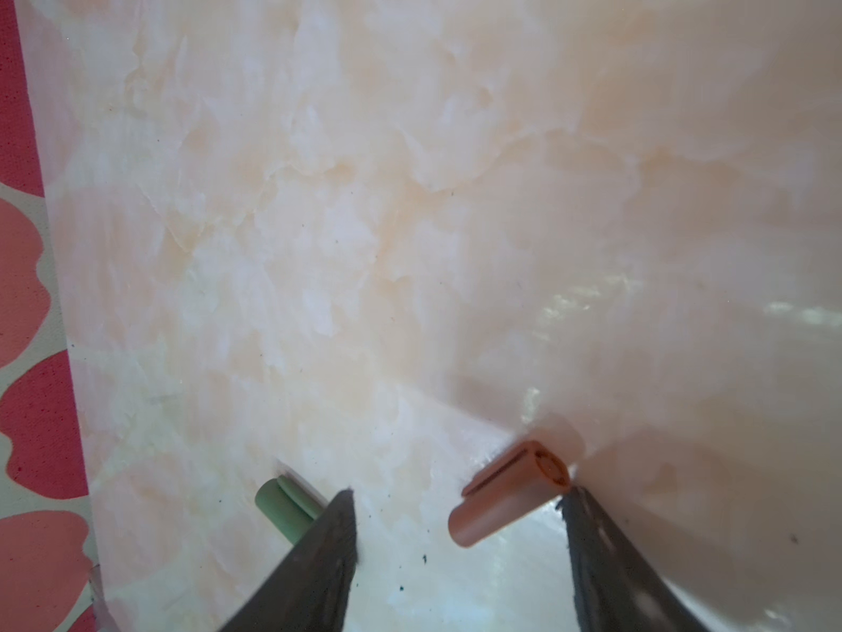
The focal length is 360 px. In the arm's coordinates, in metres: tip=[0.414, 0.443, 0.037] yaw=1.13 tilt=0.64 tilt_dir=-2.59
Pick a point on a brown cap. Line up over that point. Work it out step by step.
Brown cap: at (509, 495)
Spot straight below the gripper: (484, 475)
Error right in the picture ≈ 0.009 m
Error up in the picture ≈ -0.001 m
Picture right, in the arm's axes = (cos(yaw), sin(yaw)) = (cos(1.13), sin(1.13)) = (0.427, 0.904)
Picture up, in the arm's axes = (-sin(yaw), cos(yaw)) = (-0.904, 0.427)
Move = error right × picture right + error up × picture up = 0.009 × (0.427, 0.904) + (-0.001) × (-0.904, 0.427) = (0.005, 0.008) m
New position = tip + move = (0.414, 0.443) + (0.005, 0.008) = (0.419, 0.451) m
Distance to move = √(0.005² + 0.008²) = 0.009 m
Lined up to begin with (within 0.02 m)? 0.009 < 0.02, so yes
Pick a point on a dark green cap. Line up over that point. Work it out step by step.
Dark green cap: at (281, 506)
Spot straight below the gripper: (484, 475)
Error right in the picture ≈ -0.100 m
Error up in the picture ≈ -0.044 m
Picture right, in the arm's axes = (cos(yaw), sin(yaw)) = (cos(1.13), sin(1.13)) = (0.427, 0.904)
Picture up, in the arm's axes = (-sin(yaw), cos(yaw)) = (-0.904, 0.427)
Move = error right × picture right + error up × picture up = -0.100 × (0.427, 0.904) + (-0.044) × (-0.904, 0.427) = (-0.003, -0.109) m
New position = tip + move = (0.414, 0.443) + (-0.003, -0.109) = (0.411, 0.334) m
Distance to move = √((-0.003)² + (-0.109)²) = 0.109 m
Lined up to begin with (within 0.02 m)? 0.109 ≥ 0.02, so no
